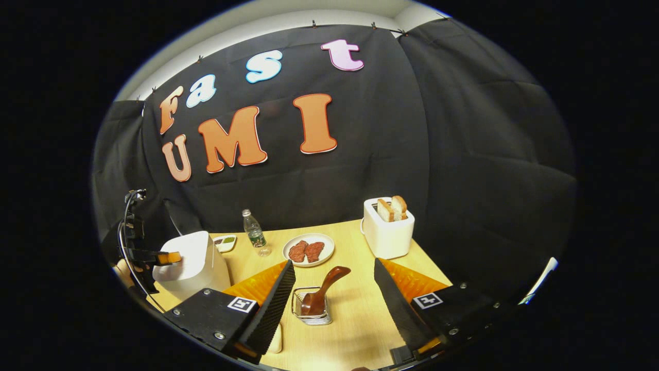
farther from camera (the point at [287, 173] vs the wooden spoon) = the point at [287, 173]
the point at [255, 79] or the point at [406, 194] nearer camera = the point at [255, 79]
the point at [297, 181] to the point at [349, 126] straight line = 0.367 m
